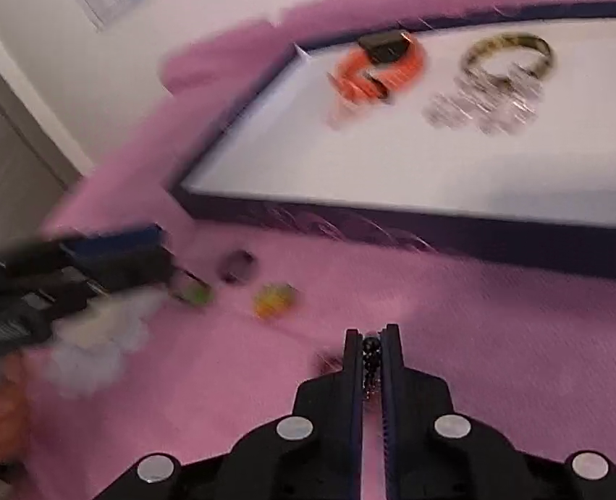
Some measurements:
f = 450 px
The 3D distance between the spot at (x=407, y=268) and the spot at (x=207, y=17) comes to 51.2 cm.
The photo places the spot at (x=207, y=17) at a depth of 54.0 cm.
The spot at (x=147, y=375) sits 23.6 cm from the camera.
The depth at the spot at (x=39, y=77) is 111.0 cm.
